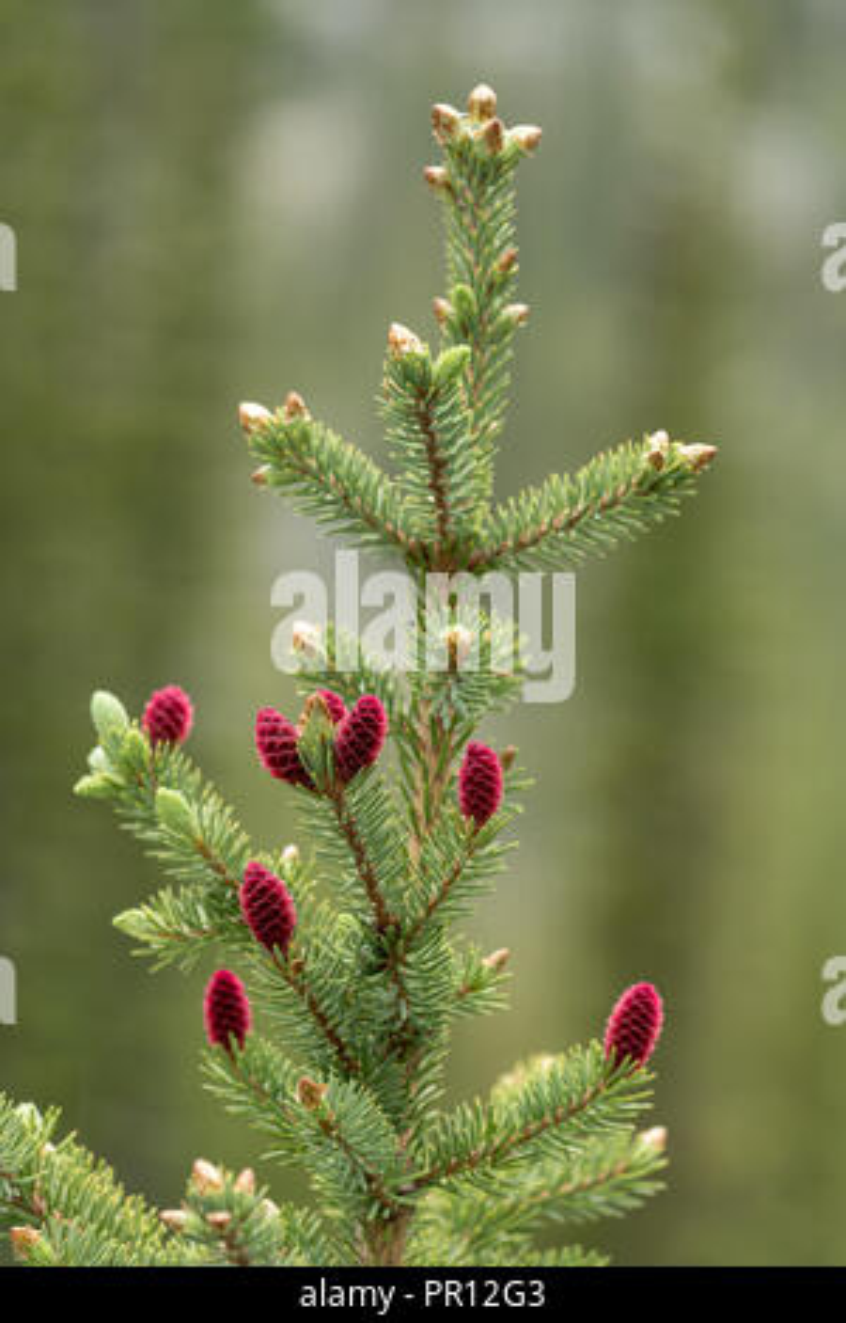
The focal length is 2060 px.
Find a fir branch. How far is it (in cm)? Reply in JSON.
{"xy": [587, 509], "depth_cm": 52.2}
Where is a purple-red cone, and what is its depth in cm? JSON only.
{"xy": [266, 906], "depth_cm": 48.3}
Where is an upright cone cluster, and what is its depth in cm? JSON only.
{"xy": [348, 737], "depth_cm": 47.9}
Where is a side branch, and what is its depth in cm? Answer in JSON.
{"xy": [362, 861], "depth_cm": 50.0}
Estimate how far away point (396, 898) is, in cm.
50.7
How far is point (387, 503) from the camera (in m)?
0.521
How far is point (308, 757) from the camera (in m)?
0.481
